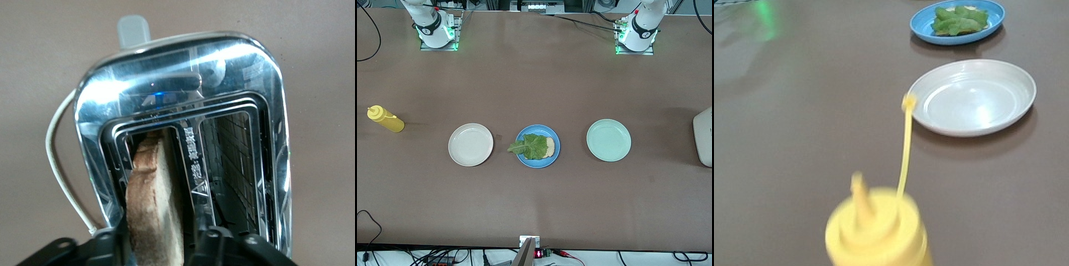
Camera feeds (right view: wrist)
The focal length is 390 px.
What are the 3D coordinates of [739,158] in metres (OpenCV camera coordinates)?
(-0.225, 0.041, 0.615)

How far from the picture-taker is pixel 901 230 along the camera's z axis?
8.93 inches

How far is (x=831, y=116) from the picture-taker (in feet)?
2.157

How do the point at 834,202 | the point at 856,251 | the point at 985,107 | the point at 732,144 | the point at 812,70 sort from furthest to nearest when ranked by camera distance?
the point at 812,70
the point at 732,144
the point at 985,107
the point at 834,202
the point at 856,251

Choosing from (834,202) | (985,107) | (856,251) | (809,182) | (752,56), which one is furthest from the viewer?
(752,56)

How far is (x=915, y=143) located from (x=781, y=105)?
285 millimetres

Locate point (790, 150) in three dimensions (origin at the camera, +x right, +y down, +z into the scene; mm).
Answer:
(-149, 28, 606)

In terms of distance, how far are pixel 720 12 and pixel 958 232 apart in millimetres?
1074

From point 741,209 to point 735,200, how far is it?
0.078ft

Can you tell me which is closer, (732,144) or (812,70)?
(732,144)

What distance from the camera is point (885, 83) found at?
71.1 centimetres

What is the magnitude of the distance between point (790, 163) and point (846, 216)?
0.367 m

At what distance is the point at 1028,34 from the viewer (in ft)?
2.510

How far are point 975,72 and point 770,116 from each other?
35.6cm

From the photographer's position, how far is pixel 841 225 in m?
0.228

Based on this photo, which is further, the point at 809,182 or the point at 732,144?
the point at 732,144

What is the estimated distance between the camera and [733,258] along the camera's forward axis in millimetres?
458

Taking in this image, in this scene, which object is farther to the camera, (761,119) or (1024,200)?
(761,119)

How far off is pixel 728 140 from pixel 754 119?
0.058m

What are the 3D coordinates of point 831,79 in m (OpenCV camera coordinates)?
(-0.109, -0.098, 0.760)

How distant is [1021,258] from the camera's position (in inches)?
14.64

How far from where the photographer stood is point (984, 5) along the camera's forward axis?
34.30 inches

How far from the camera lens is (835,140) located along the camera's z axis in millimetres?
603
